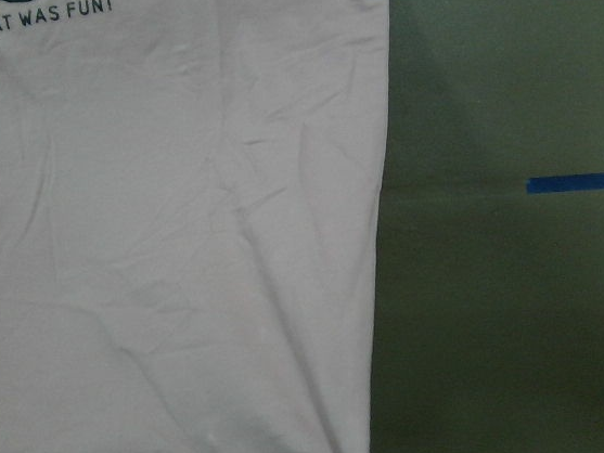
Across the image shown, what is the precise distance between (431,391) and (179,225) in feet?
0.638

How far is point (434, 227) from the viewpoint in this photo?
12.59 inches

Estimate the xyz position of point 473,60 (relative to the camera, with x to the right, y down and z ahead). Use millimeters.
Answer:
(105, -102, 305)

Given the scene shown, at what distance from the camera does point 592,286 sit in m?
0.309

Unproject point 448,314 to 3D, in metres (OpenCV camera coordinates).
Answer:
(0.095, 0.057, 0.322)

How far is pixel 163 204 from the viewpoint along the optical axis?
306 millimetres

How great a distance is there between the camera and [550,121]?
0.304 metres

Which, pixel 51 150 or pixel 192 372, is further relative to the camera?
pixel 51 150

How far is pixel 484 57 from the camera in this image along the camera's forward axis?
30.4cm

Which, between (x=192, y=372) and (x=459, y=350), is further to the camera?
(x=459, y=350)

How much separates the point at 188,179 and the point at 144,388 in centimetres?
12.6

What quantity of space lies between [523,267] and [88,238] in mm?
273

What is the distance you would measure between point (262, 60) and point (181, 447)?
0.232m

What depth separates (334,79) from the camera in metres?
0.300

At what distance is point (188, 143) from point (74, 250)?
0.098 meters

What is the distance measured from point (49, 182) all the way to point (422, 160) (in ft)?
0.777

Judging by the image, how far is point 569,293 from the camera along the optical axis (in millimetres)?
311

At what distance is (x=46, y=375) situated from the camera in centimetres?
31.2

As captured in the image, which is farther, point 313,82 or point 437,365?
point 437,365

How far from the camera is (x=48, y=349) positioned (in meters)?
0.313

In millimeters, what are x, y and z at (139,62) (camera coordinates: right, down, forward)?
(-101, -102, 313)
